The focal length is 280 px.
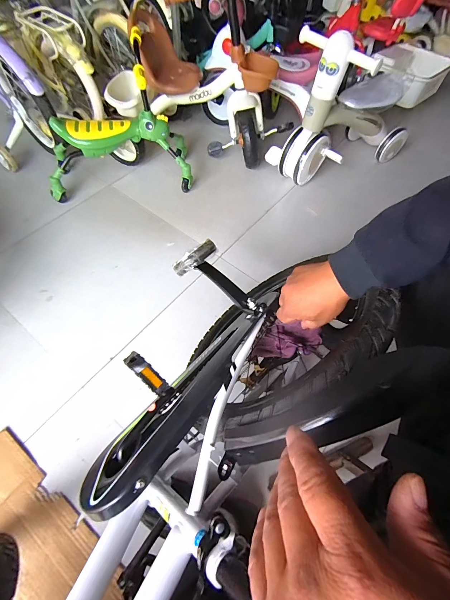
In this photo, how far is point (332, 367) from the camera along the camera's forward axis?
35.2cm

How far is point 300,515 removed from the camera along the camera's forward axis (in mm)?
157

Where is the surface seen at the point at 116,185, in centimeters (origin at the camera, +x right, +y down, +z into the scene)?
(-41.5, -43.7, 107.7)

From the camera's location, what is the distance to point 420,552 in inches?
5.24

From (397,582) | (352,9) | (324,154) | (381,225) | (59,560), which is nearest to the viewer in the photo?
(397,582)

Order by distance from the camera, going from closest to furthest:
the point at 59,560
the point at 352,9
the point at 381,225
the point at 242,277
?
the point at 381,225
the point at 59,560
the point at 242,277
the point at 352,9

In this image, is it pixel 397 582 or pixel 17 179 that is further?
pixel 17 179

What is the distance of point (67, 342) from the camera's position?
0.844 meters

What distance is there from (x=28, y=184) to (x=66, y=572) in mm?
1341

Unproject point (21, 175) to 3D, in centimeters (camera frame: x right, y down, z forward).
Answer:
(-86.9, -53.1, 120.0)

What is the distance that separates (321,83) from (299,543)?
1173 mm

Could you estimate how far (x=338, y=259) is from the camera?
15.57 inches

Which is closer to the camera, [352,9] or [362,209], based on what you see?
[362,209]

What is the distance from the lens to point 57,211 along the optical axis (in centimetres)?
112.0

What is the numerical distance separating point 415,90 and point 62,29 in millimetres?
1551

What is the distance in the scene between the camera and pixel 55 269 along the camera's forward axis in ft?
3.098

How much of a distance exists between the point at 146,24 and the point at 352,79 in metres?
1.095

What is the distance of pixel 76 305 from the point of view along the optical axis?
0.903 metres

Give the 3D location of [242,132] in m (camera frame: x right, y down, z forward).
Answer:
(0.069, -0.677, 1.135)

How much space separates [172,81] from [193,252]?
828 mm

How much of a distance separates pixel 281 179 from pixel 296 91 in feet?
1.191

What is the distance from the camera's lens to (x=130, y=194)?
1090mm

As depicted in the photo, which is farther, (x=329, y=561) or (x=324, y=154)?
(x=324, y=154)
